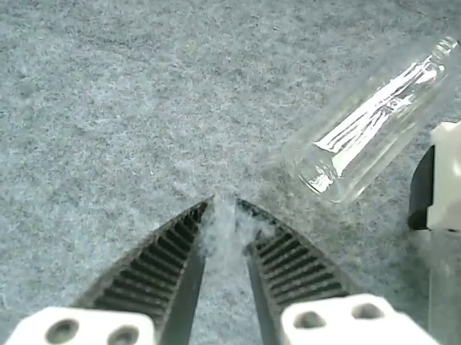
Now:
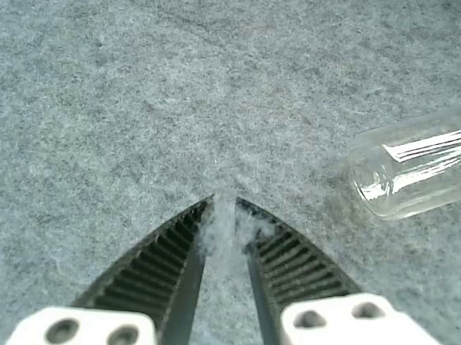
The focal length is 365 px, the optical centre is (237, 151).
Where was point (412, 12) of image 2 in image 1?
[323, 4]
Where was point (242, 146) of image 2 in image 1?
[176, 155]
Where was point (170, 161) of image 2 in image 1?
[107, 180]
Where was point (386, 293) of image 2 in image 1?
hidden
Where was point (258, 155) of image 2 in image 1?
[192, 161]
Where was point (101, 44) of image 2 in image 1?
[24, 75]
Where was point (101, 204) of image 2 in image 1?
[42, 233]
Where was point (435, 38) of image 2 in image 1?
[346, 25]
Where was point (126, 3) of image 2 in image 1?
[45, 32]
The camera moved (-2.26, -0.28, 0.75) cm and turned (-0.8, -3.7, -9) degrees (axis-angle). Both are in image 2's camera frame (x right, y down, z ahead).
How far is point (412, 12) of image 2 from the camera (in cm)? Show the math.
Same point in image 1: (323, 4)
Lens distortion: small
Without the rotation = (323, 4) rotated by (0.8, 3.7, 9) degrees = (372, 13)
Parallax in x = 372 − 412 = -40 px
Pixels from centre = 372 − 237 = 135 px
Depth = (focal length × move right − pixels from centre × move ahead) / parallax = (365 × (-2.26) − 135 × 0.75) / (-40) = (-824.9 − 101.25) / (-40) = -926.15 / (-40) = 23.2 cm
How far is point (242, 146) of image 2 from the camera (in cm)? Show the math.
Same point in image 1: (176, 155)
Lens distortion: small
Without the rotation = (176, 155) rotated by (0.8, 3.7, 9) degrees = (200, 142)
Parallax in x = 200 − 242 = -42 px
Pixels from centre = 200 − 237 = -37 px
Depth = (focal length × move right − pixels from centre × move ahead) / parallax = (365 × (-2.26) − (-37) × 0.75) / (-42) = (-824.9 − (-27.75)) / (-42) = -797.15 / (-42) = 19.0 cm
